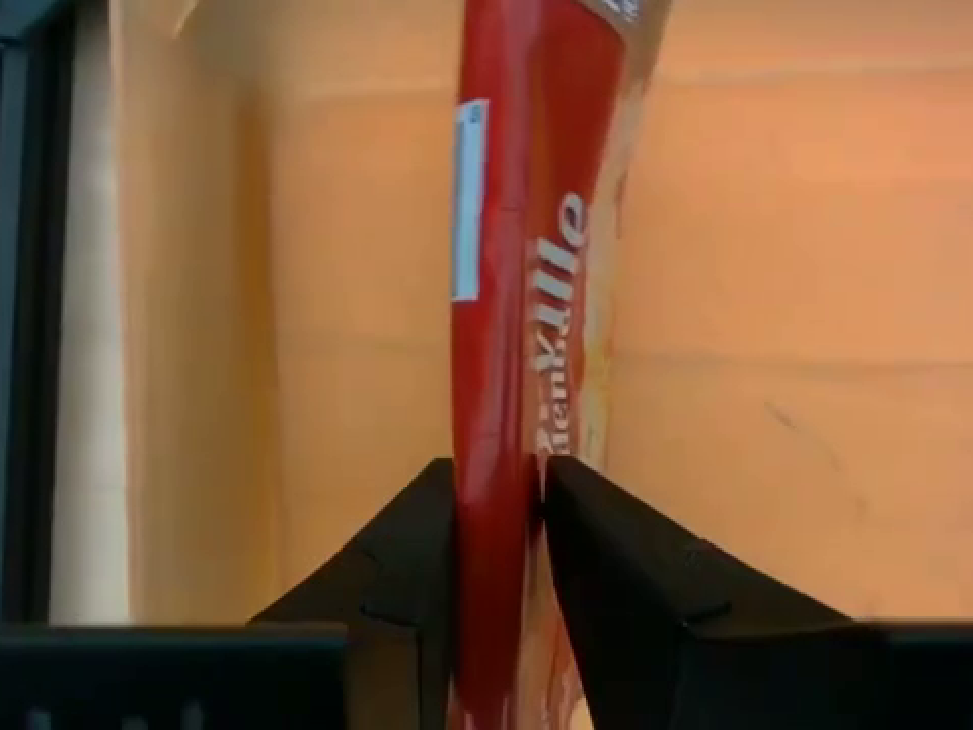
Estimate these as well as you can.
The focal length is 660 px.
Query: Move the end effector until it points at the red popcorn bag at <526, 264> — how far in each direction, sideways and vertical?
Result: Right by 0.0 cm, up by 3.9 cm
